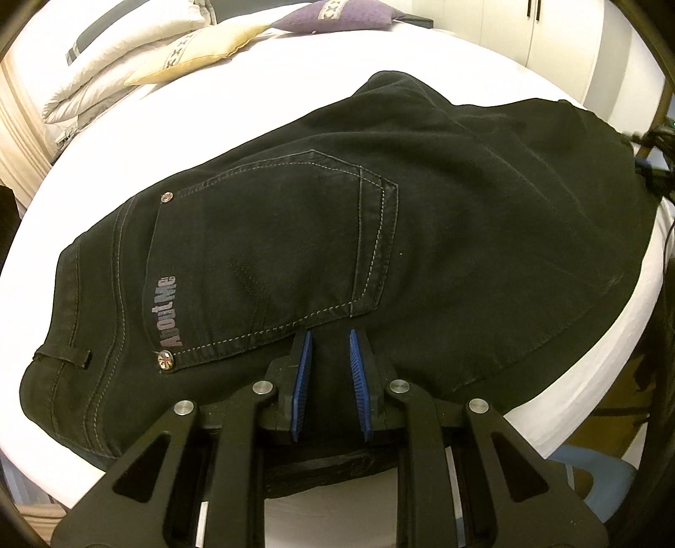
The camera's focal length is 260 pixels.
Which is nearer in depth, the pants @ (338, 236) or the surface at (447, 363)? the surface at (447, 363)
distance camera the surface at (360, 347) approximately 102 mm
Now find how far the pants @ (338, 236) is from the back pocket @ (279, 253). approximately 32 mm
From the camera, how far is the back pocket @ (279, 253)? approximately 135 mm
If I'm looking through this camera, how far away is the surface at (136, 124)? approximately 518 mm
